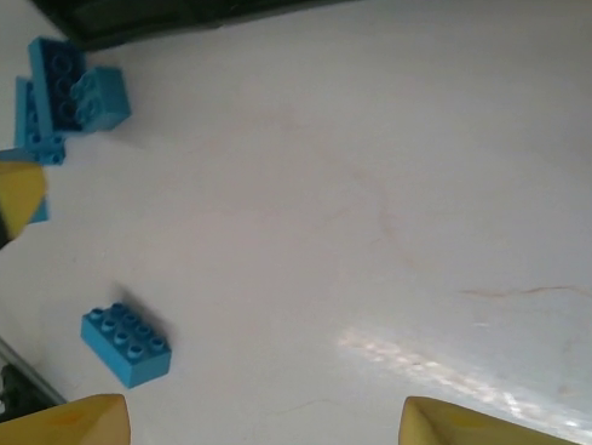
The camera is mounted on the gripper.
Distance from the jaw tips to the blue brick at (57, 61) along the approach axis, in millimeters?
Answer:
280 millimeters along the approach axis.
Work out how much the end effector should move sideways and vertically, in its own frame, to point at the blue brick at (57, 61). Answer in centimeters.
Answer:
It's 14.3 centimeters to the left and 4.1 centimeters up.
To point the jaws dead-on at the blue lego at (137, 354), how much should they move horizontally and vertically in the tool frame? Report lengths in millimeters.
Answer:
The in-plane displacement from the gripper axis to the blue lego at (137, 354) amounts to 79 millimeters to the left and 121 millimeters down.
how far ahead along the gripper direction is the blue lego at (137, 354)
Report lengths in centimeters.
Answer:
16.7 centimeters along the approach axis.
